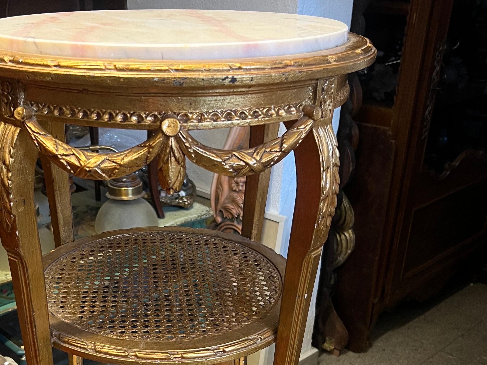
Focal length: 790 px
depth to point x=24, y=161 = 93 cm
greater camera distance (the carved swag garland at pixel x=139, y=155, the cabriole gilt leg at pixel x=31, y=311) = the cabriole gilt leg
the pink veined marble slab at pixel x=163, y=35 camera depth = 89 cm
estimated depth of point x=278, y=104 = 87 cm
